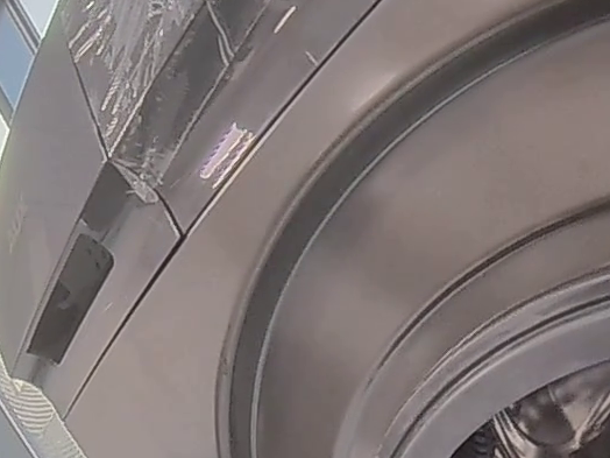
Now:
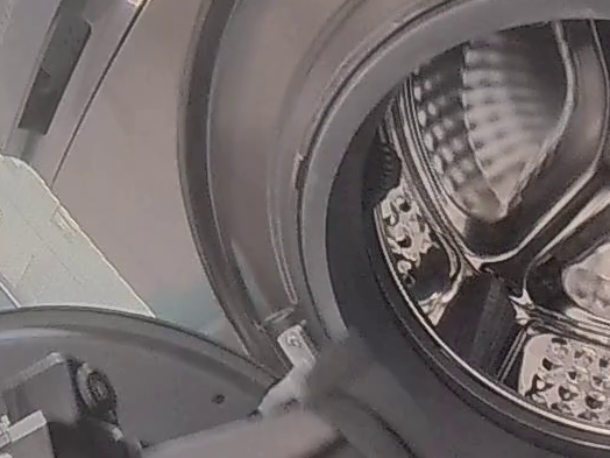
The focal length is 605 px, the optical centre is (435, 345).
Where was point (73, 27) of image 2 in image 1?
[95, 250]
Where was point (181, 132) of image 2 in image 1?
[222, 401]
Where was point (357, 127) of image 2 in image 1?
[458, 436]
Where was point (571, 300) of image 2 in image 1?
out of view
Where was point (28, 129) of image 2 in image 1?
[38, 355]
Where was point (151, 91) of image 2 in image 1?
[186, 347]
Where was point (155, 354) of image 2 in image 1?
out of view
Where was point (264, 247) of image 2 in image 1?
out of view
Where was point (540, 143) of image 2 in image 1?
out of view
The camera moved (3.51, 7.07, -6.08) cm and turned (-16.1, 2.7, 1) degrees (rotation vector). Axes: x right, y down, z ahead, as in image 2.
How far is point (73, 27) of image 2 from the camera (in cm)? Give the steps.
In image 1: (95, 250)
Lens distortion: too large to triangulate
Depth by eye ~ 27.6 cm
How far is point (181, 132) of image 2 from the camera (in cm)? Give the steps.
In image 1: (222, 401)
Lens distortion: too large to triangulate
Depth by eye ~ 30.0 cm
